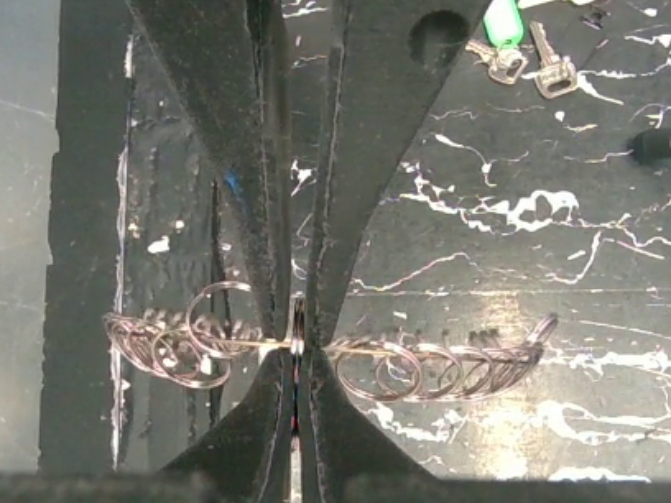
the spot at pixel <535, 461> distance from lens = 38 centimetres
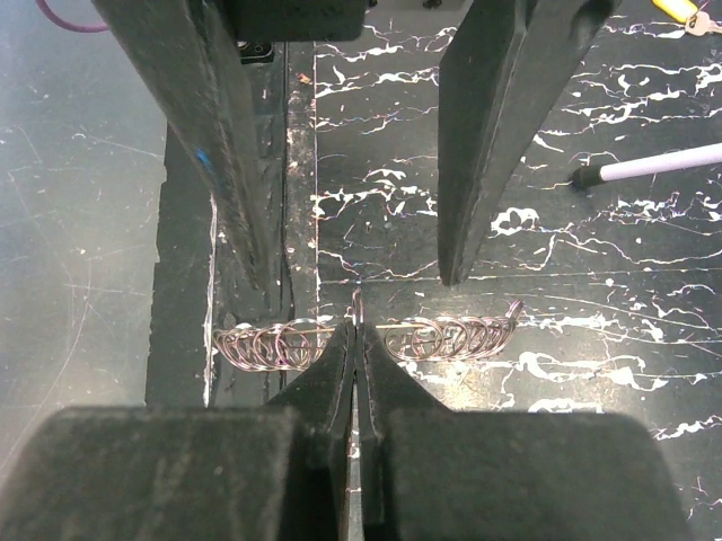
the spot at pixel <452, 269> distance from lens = 14 centimetres
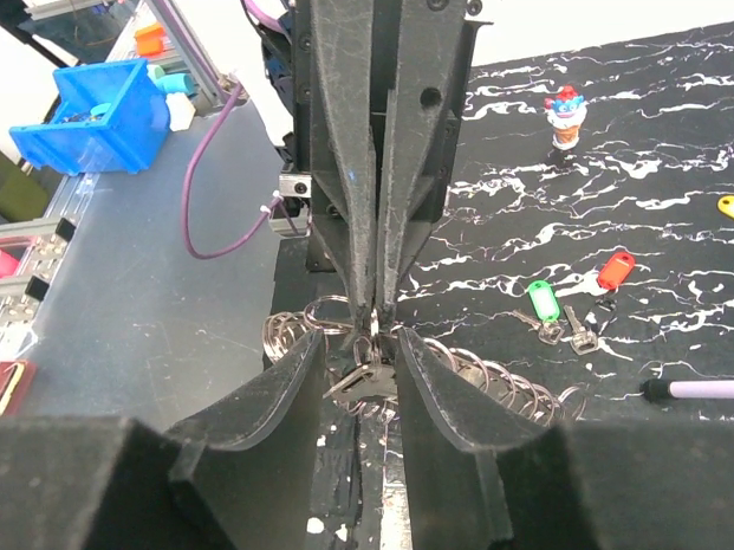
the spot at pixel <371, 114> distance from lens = 18 centimetres
